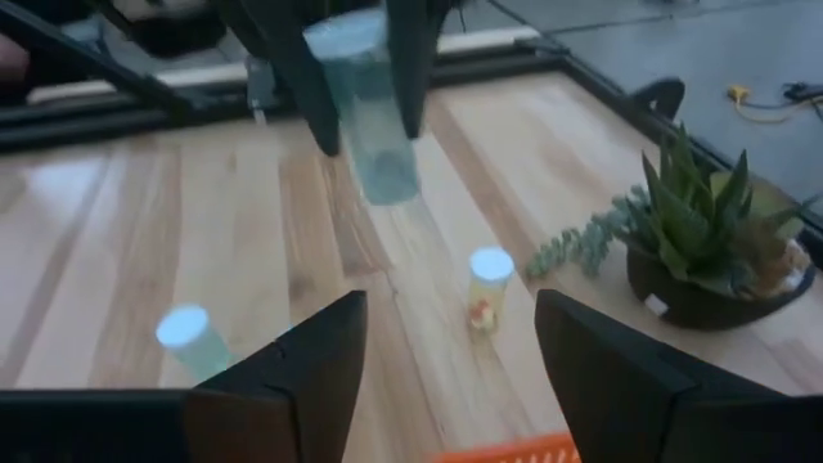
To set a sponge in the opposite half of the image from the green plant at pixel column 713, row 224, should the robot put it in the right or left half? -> left
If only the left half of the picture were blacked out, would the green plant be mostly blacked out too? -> no
